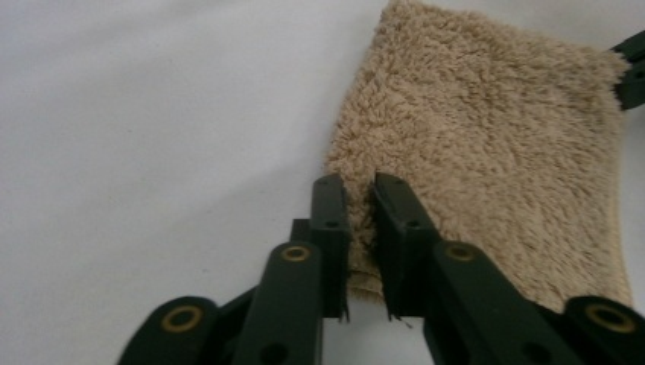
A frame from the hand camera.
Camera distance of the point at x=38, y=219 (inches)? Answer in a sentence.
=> Along the camera's viewing axis, the point at x=38, y=219 is 4.0 in out.
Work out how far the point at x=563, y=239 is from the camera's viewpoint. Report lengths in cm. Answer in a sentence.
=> Looking through the camera, the point at x=563, y=239 is about 11.2 cm away.
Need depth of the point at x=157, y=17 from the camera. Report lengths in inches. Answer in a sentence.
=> Looking through the camera, the point at x=157, y=17 is about 5.6 in away.
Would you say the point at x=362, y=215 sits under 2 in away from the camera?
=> No
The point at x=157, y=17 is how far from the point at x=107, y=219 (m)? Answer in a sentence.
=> Between the point at x=107, y=219 and the point at x=157, y=17, the distance is 0.091 m.
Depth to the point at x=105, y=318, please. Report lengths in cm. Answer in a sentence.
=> The distance from the camera to the point at x=105, y=318 is 9.5 cm.
